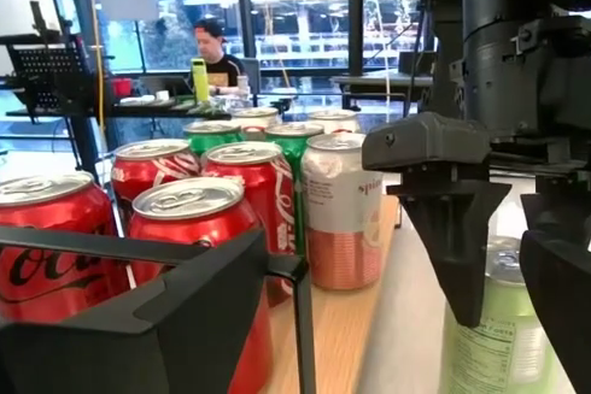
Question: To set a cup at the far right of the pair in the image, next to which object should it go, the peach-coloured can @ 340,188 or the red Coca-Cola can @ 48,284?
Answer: the peach-coloured can

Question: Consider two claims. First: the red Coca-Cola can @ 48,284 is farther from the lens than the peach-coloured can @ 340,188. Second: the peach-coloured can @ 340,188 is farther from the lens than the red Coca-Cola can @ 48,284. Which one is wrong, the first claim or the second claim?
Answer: the first claim

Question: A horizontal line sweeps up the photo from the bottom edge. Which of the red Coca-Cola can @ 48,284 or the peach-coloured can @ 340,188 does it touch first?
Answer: the red Coca-Cola can

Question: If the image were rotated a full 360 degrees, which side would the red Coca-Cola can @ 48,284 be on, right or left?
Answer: left

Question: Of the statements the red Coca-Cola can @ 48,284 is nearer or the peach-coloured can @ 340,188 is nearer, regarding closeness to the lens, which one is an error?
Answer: the peach-coloured can is nearer

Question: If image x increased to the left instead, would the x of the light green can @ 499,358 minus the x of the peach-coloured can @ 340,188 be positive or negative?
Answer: negative

